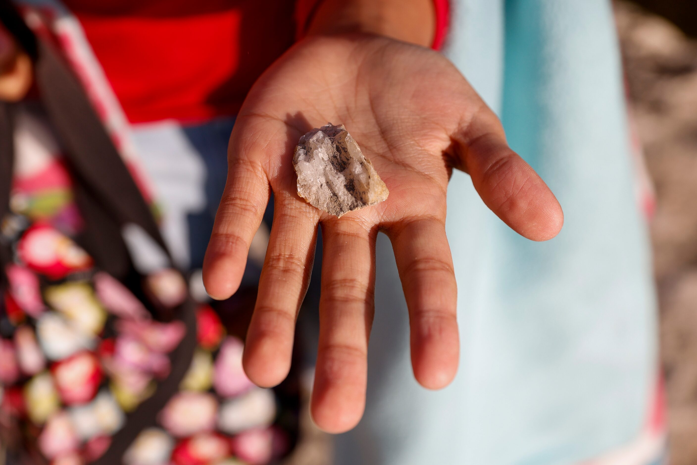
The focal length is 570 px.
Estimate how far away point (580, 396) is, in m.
0.24
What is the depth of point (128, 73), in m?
0.24
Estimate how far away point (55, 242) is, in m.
0.25
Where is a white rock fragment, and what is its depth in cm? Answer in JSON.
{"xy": [336, 172], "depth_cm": 19.5}
